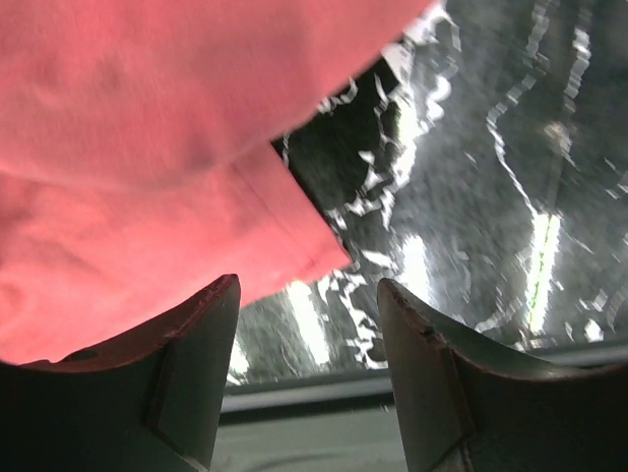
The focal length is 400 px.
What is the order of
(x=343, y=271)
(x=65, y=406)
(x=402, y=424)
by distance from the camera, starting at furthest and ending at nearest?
1. (x=343, y=271)
2. (x=402, y=424)
3. (x=65, y=406)

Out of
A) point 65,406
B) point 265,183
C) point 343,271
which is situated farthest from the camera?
point 343,271

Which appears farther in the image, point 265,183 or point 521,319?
point 521,319

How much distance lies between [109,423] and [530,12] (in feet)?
0.467

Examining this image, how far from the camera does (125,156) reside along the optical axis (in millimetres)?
111

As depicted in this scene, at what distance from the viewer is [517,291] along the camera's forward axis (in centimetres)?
18.1

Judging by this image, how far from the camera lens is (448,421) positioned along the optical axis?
0.078 m

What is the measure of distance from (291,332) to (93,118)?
131 millimetres

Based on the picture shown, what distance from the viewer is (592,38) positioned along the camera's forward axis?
0.118m

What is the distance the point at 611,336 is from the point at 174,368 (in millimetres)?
218

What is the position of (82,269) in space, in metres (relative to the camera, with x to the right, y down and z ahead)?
(-0.100, 0.014, 0.169)

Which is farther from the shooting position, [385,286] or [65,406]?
[385,286]

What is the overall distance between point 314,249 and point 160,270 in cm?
6.8

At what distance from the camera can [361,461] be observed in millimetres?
279

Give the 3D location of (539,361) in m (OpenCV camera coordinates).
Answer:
(0.045, 0.025, 0.078)

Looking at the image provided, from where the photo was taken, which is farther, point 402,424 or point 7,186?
point 7,186

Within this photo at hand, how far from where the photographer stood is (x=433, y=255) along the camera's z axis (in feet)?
0.552

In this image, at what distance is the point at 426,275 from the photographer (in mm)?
175

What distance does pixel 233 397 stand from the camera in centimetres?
23.5

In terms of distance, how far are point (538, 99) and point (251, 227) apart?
0.110 meters

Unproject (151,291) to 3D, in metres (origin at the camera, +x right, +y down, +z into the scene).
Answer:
(-0.073, 0.025, 0.178)

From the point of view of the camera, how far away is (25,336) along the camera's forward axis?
19.2cm

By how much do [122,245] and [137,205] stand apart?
22 millimetres
